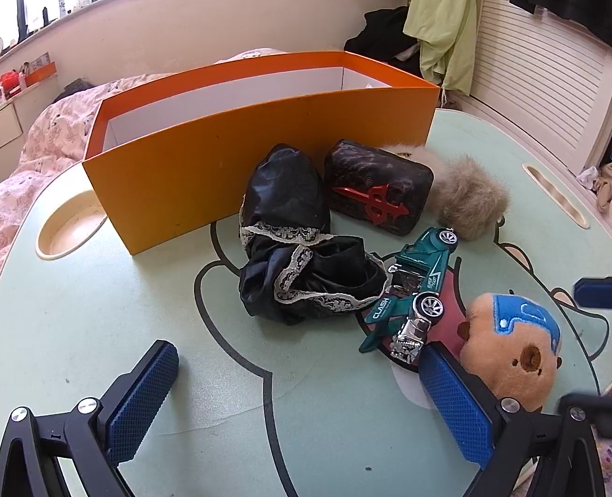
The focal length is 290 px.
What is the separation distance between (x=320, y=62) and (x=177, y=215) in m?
0.21

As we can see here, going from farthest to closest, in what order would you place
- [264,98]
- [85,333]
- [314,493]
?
[264,98], [85,333], [314,493]

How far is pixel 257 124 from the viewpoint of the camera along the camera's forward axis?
0.454ft

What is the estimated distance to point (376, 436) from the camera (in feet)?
0.32

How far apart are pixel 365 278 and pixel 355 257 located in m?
0.01

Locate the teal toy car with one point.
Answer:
(415, 295)

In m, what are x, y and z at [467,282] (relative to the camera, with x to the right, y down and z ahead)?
(0.093, 0.018, 0.145)

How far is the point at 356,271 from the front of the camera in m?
0.12

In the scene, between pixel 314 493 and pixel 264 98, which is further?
pixel 264 98

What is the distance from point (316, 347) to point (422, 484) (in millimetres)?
81

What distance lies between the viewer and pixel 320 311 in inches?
4.86

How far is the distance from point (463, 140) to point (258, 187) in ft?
0.89

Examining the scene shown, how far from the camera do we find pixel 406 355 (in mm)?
106

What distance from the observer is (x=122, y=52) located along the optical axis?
2.695 feet

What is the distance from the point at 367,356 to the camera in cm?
12.2

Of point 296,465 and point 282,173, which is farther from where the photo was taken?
point 282,173

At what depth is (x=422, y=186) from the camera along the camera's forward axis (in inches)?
5.35

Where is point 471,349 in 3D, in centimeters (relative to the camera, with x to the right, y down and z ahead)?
(6.7, 3.9, 9.6)
